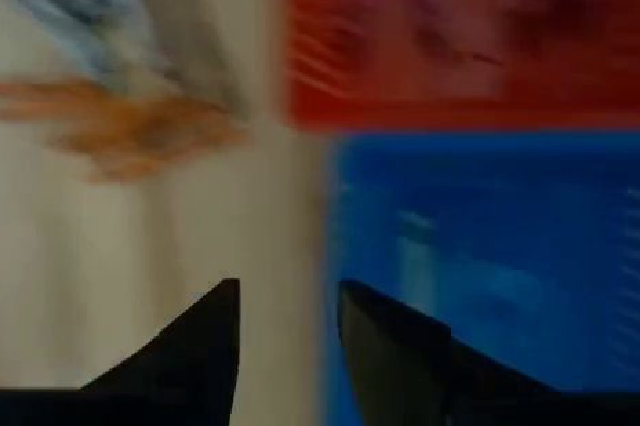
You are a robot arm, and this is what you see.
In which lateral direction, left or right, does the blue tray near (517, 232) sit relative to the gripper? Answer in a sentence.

In this image, the blue tray near (517, 232) sits on the gripper's right.

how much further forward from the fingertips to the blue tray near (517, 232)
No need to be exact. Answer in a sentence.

For the fingertips to be even with the blue tray near (517, 232), the arm must advance 7 centimetres.

